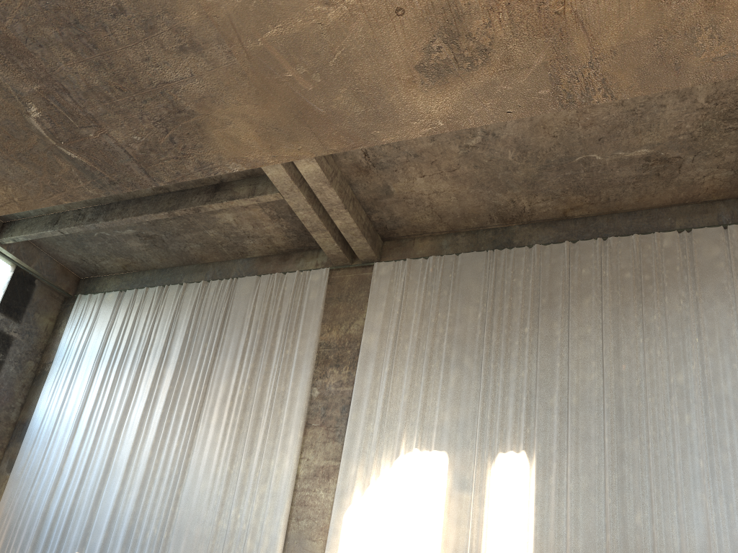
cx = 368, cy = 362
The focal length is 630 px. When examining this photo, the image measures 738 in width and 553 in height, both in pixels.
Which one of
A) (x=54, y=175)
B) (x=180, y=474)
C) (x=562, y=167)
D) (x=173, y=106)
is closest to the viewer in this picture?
(x=173, y=106)

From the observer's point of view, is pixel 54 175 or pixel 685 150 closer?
pixel 54 175

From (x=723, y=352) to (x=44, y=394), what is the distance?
15.1 meters

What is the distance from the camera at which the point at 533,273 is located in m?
12.2

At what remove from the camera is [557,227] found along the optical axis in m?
12.6

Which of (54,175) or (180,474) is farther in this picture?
(180,474)

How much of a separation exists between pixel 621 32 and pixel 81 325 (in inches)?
637

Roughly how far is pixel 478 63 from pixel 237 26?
125 centimetres

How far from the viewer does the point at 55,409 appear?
1558 centimetres

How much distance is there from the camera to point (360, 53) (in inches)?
130

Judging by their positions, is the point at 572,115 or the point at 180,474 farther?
the point at 180,474

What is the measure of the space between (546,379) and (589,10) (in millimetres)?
8718

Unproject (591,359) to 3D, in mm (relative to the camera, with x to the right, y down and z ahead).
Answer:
(3869, -42, 11021)

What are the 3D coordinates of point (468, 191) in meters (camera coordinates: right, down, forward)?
(1.93, -3.32, 12.31)

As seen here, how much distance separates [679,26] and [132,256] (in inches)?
606

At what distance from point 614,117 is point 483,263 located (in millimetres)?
3589

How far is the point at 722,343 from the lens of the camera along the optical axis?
1029 centimetres

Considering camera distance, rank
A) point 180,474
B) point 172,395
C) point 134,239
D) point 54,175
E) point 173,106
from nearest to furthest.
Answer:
point 173,106 < point 54,175 < point 180,474 < point 172,395 < point 134,239

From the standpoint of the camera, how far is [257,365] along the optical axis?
45.4 ft

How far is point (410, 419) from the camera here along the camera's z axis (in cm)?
1188

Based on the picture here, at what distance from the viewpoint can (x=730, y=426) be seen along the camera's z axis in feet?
31.9

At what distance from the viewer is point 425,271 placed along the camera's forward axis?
13195 mm

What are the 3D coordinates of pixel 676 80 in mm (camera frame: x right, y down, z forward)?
(1546, -1418, 3185)
